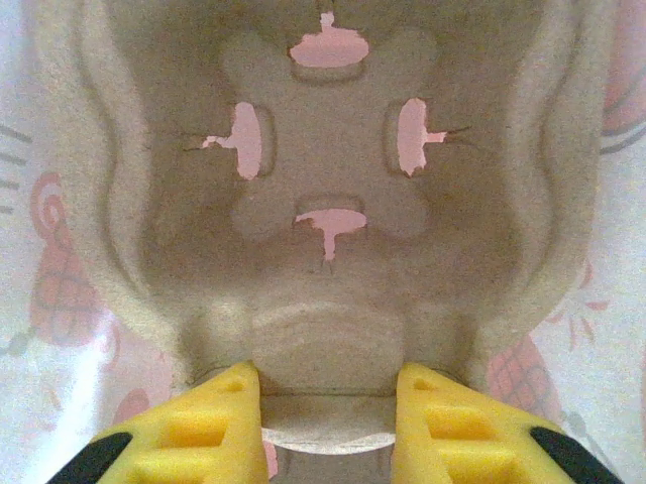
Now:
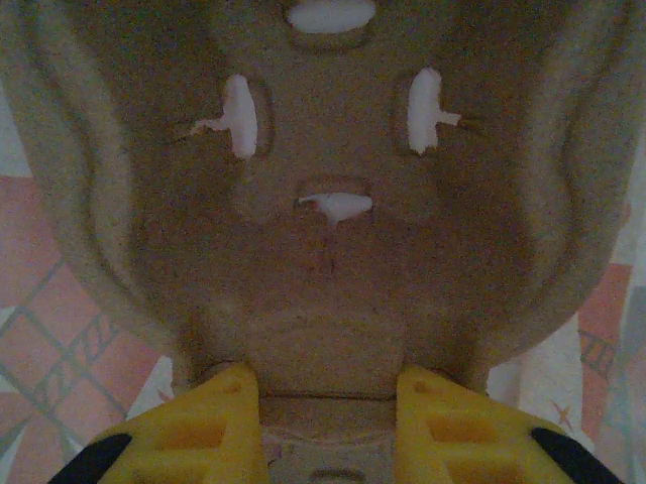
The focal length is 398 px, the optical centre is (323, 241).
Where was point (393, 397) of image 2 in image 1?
on the gripper
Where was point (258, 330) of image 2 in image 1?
moved
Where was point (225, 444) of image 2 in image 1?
on the gripper
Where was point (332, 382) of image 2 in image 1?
moved
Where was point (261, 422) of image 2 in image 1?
on the gripper
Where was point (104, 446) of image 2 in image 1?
on the gripper
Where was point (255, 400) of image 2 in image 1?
on the gripper
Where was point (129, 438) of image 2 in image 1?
on the gripper
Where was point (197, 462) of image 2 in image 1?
on the gripper
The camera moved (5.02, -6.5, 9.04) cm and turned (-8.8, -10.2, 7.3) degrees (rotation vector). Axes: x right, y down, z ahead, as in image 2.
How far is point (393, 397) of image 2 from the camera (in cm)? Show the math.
In image 1: it moves with the camera, so can't triangulate
Depth by eye ≈ 8.2 cm
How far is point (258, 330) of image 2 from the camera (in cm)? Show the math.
In image 1: it moved, so can't triangulate
Depth by eye ≈ 8.2 cm
